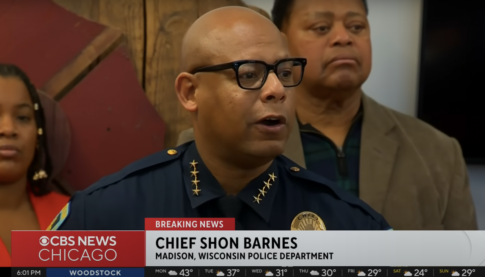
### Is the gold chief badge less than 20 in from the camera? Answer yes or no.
No

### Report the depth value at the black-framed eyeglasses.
Roughly 41.3 in

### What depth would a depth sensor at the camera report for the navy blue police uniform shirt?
Roughly 43.1 in

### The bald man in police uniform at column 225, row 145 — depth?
Roughly 42.3 in

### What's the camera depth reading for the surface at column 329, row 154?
Roughly 45.6 in

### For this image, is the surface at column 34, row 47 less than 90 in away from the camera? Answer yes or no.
Yes

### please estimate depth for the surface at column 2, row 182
Roughly 45.2 in

